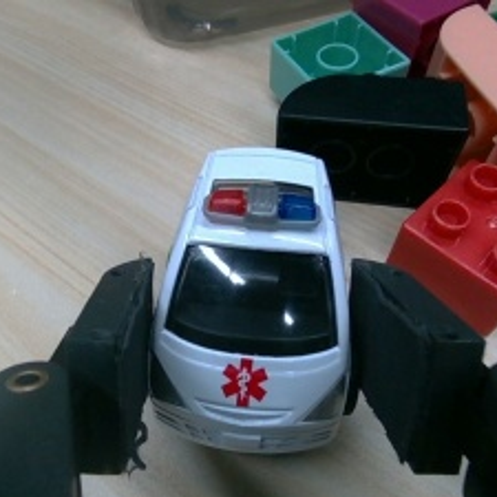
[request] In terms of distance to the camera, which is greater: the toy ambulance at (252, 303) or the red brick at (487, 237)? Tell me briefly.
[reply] My answer is the red brick.
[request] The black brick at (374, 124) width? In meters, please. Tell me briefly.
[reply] I'd estimate 0.047 meters.
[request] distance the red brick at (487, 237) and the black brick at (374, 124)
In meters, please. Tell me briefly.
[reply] ~0.039 meters
